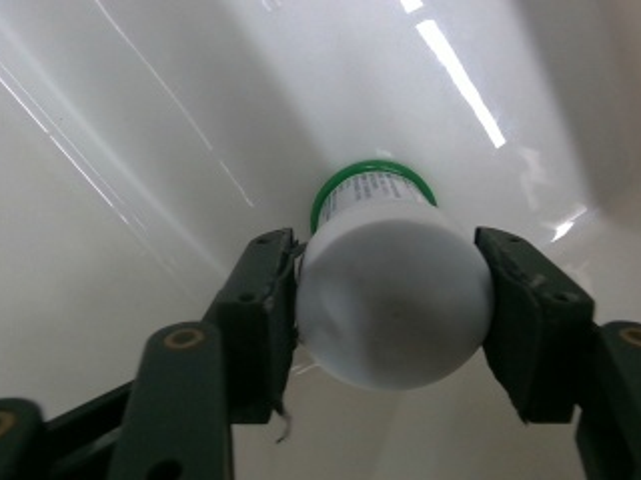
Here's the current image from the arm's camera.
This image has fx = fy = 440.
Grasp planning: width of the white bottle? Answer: 3.7 centimetres.
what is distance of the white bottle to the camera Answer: 8.3 centimetres.
